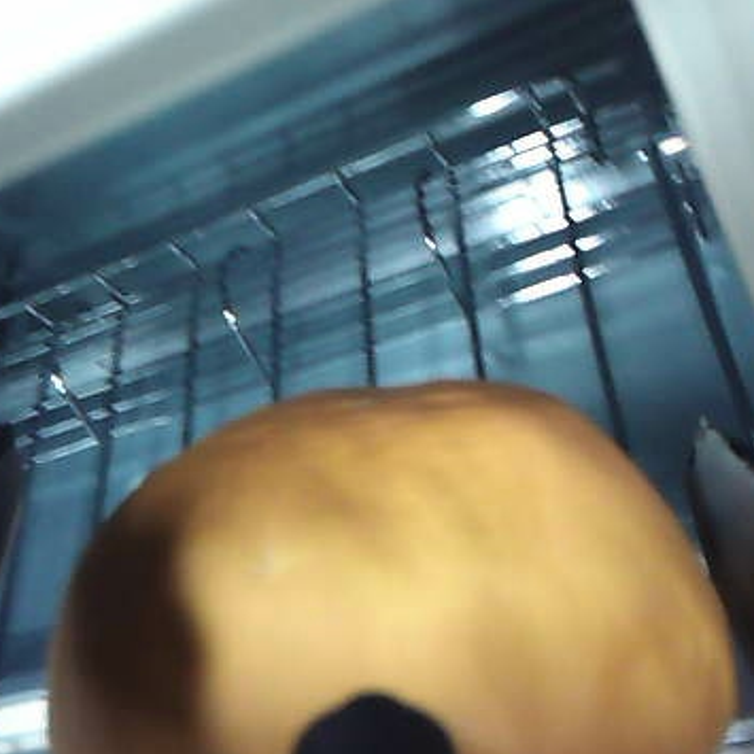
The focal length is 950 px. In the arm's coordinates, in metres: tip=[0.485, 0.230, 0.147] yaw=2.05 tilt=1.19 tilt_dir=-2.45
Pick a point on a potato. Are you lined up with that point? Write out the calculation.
Potato: at (396, 587)
Where the gripper would land, going straight down: (358, 449)
Gap right in the picture ≈ 0.015 m
Gap up in the picture ≈ -0.030 m
Picture right, in the arm's axes = (cos(yaw), sin(yaw)) = (cos(2.05), sin(2.05)) = (-0.461, 0.887)
Picture up, in the arm's axes = (-sin(yaw), cos(yaw)) = (-0.887, -0.461)
Move = gap right * picture right + gap up * picture up = 0.015 * (-0.461, 0.887) + (-0.030) * (-0.887, -0.461) = (0.020, 0.027) m
Goal = tip + move = (0.485, 0.230) + (0.020, 0.027) = (0.505, 0.257) m
Length of the move = sqrt(0.020^2 + 0.027^2) = 0.034 m
Lined up (within 0.02 m)? 0.034 >= 0.02, so no
